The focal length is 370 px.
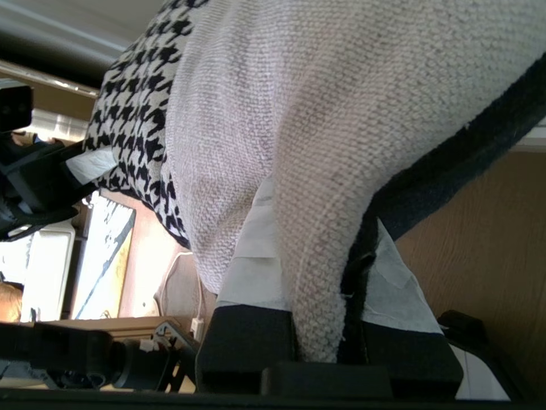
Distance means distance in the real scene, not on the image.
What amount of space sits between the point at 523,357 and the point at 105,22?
0.821 metres

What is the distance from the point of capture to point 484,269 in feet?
2.208

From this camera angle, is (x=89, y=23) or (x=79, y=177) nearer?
(x=79, y=177)

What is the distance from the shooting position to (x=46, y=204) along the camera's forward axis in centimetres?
35.3

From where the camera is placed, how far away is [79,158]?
0.333 m

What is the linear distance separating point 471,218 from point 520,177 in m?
0.110

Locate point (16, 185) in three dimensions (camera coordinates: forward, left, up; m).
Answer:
(0.343, 0.239, 0.018)

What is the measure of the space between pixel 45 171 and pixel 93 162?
60mm

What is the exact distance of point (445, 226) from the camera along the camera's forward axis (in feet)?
2.433

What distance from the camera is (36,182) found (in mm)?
344

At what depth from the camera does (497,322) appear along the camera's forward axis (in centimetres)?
64.2

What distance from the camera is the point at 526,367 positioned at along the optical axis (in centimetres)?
59.8

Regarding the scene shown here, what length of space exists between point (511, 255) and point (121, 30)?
721mm

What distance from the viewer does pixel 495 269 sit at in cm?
65.8

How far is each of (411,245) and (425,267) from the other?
0.059 m

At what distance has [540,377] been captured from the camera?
0.583 metres

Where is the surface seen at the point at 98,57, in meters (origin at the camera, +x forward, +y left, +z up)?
(0.557, 0.264, 0.222)

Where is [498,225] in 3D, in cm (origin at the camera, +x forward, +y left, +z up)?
(66.5, -40.9, -3.7)

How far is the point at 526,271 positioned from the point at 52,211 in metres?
0.703
